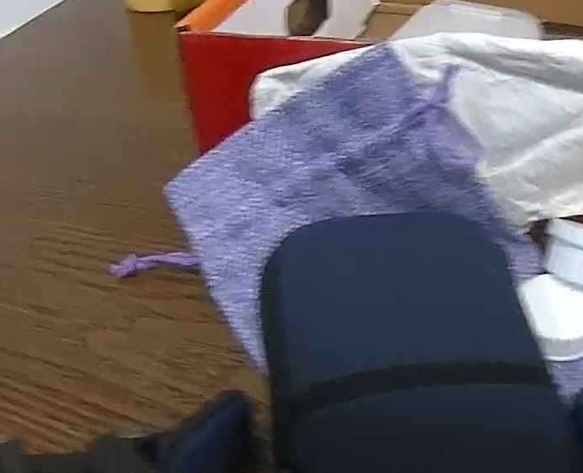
proximity winner the white cloth bag @ (542, 123) vs the navy zip case @ (400, 357): the navy zip case
distance from camera to the spot at pixel (574, 319): 0.164 metres
the purple drawstring pouch @ (324, 165) distance to camera: 0.190 metres
depth reading for the spot at pixel (389, 460): 0.117 metres
viewer distance to the spot at pixel (287, 144): 0.191 metres
